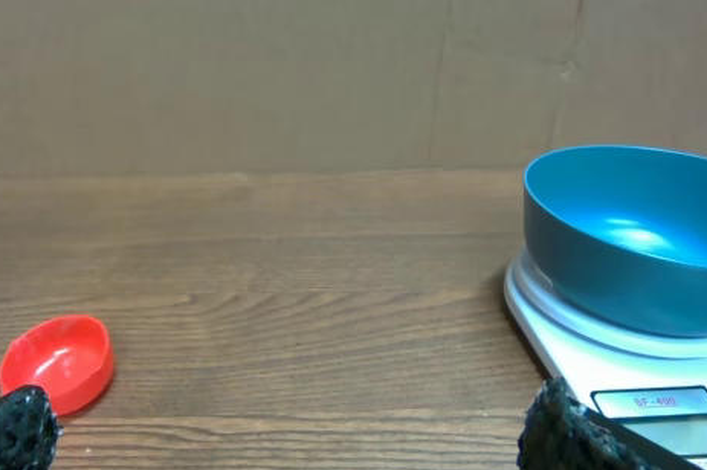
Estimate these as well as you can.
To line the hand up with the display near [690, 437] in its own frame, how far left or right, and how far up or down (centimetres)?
right: 20.1 centimetres and down: 12.9 centimetres
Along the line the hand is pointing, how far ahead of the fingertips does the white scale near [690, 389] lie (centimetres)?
13.8 centimetres
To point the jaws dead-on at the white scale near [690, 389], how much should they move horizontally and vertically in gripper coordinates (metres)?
right: 0.218 metres and down: 0.123 metres
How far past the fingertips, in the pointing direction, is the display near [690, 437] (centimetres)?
11.1 centimetres
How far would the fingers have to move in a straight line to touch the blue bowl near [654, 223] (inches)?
15.4 inches
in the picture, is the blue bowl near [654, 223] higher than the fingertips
yes
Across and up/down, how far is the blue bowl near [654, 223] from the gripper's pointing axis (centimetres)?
right: 27.1 centimetres and down: 8.1 centimetres
